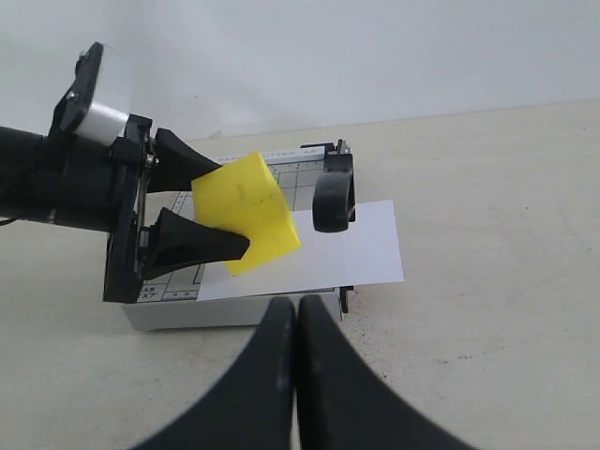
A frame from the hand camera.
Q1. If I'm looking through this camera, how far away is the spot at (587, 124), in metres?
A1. 0.561 m

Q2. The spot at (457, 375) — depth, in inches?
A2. 12.7 in

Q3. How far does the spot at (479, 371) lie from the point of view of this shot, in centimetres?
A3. 32.3 cm

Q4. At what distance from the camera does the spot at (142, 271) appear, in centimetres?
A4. 28.8 cm

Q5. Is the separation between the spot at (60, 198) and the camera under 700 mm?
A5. Yes

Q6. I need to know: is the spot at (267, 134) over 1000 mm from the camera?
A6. No

